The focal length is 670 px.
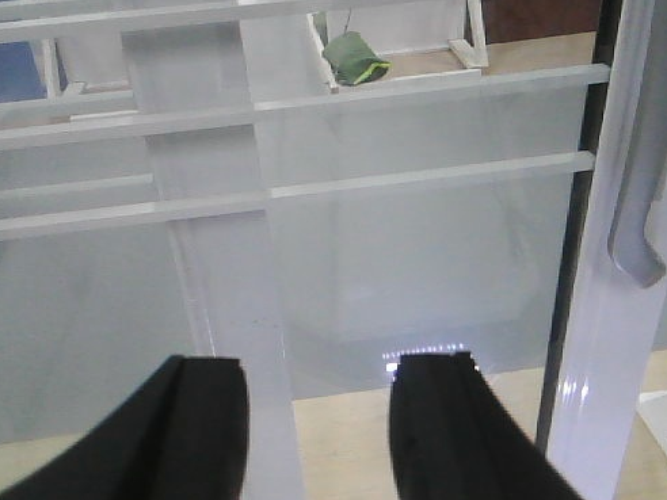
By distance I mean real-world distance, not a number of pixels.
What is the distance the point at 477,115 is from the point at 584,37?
81 millimetres

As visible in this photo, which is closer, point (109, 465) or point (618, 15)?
point (109, 465)

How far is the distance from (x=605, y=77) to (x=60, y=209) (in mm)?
385

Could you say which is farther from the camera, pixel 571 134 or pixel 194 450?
pixel 571 134

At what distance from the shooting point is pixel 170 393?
0.330 ft

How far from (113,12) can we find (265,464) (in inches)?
17.17

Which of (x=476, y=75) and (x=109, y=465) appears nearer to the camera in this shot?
(x=109, y=465)

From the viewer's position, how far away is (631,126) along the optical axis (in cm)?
47.0

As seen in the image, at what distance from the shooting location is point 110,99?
1.560 ft

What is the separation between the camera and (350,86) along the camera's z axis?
439 millimetres

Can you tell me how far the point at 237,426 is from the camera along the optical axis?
0.325ft

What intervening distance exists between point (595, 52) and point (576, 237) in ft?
0.48

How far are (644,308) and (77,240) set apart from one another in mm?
472

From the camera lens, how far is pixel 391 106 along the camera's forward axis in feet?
1.46

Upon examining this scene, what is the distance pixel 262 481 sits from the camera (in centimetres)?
68.2

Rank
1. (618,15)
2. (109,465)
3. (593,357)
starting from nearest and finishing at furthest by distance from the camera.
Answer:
1. (109,465)
2. (618,15)
3. (593,357)

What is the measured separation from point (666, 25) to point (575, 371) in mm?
310

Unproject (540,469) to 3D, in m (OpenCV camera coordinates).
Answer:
(0.026, 0.027, 0.085)

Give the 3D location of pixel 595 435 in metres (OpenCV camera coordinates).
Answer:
(0.251, 0.178, 0.660)

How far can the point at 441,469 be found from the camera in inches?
3.35

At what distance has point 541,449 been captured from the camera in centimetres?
69.3

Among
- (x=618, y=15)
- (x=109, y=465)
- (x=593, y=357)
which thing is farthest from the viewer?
(x=593, y=357)

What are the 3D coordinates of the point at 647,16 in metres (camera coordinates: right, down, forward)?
(0.197, -0.147, 0.425)
